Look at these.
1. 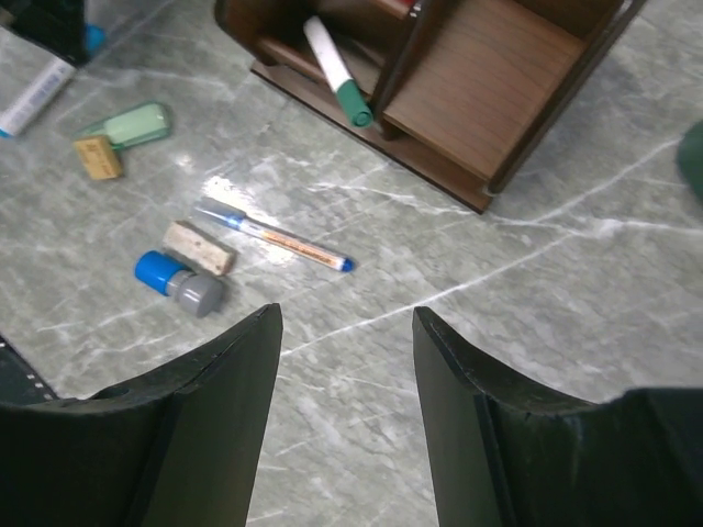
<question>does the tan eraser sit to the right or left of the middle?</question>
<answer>left</answer>
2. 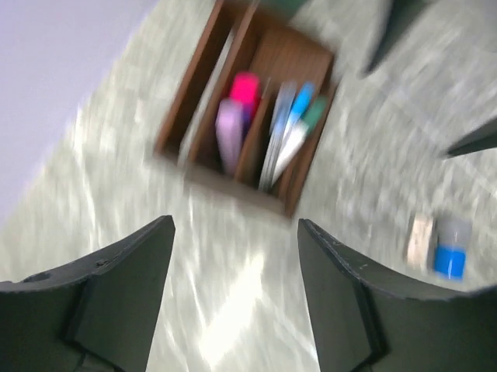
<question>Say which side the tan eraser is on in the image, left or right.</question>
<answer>right</answer>
